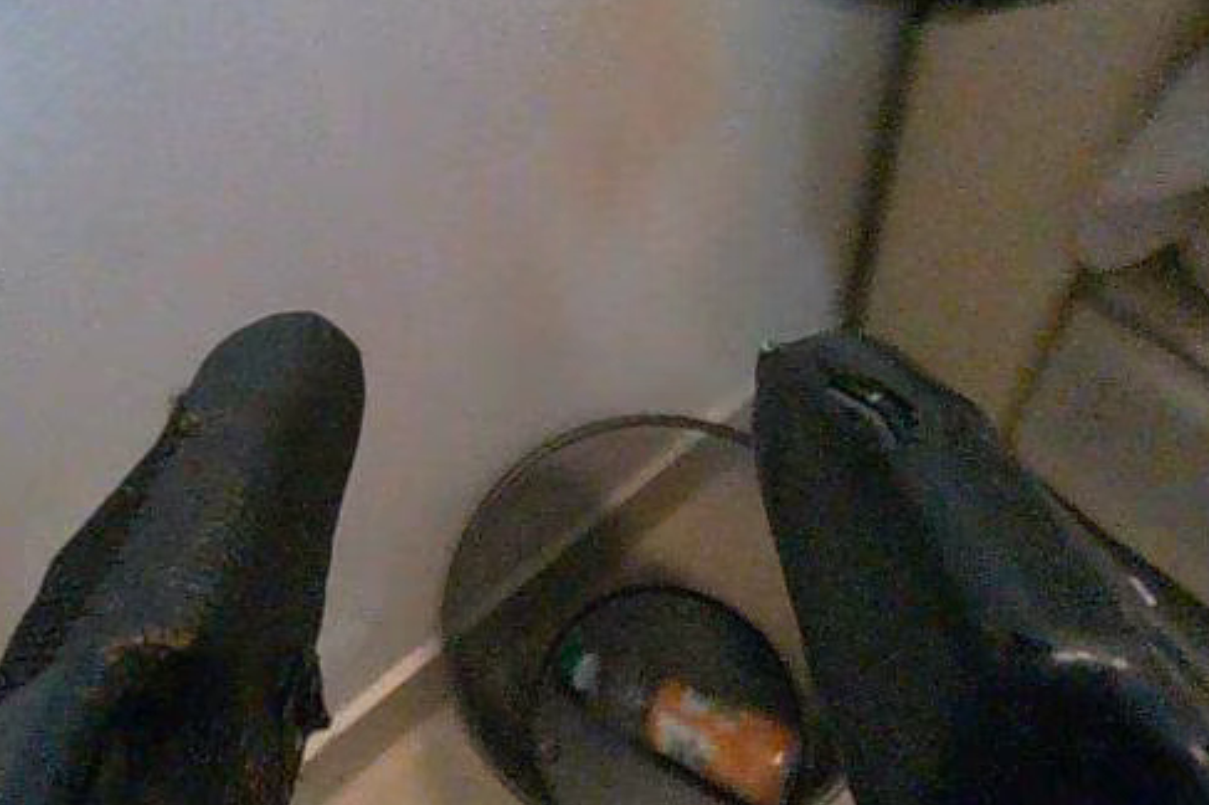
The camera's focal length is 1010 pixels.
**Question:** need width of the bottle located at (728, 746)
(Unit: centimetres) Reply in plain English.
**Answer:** The physical width of the bottle located at (728, 746) comes out to 5 centimetres.

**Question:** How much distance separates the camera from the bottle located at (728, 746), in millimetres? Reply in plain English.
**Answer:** From where the picture was taken, the bottle located at (728, 746) is about 656 millimetres away.

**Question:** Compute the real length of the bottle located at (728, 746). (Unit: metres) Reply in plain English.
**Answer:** The longest measurement of the bottle located at (728, 746) is around 0.17 metres.

